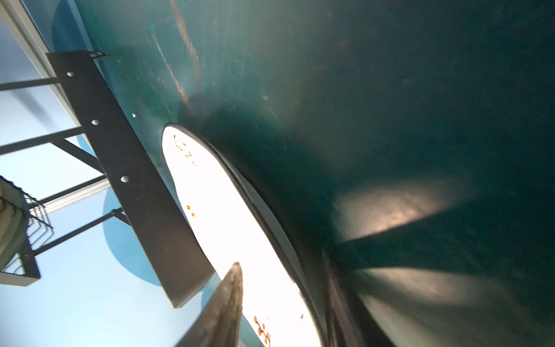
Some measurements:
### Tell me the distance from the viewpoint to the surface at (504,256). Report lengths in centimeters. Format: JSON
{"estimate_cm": 4.3}

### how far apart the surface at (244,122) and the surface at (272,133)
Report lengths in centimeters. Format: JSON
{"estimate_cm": 2.1}

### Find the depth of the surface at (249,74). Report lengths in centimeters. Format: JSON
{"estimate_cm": 8.1}

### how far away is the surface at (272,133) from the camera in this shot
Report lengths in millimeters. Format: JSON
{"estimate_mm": 86}

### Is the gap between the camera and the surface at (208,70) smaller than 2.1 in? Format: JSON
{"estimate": false}

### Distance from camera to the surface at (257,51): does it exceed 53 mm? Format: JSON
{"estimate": true}

